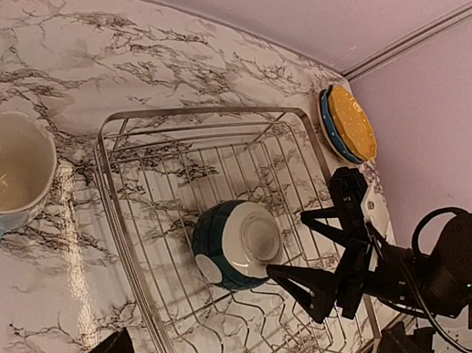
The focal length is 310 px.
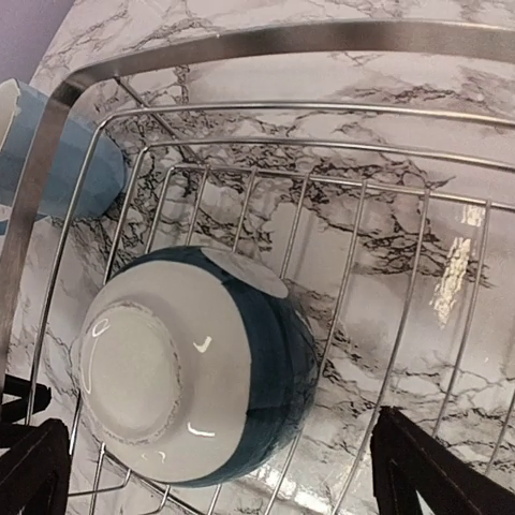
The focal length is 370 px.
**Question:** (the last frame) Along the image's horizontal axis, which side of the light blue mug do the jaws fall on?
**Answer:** right

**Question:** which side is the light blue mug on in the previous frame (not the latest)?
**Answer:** left

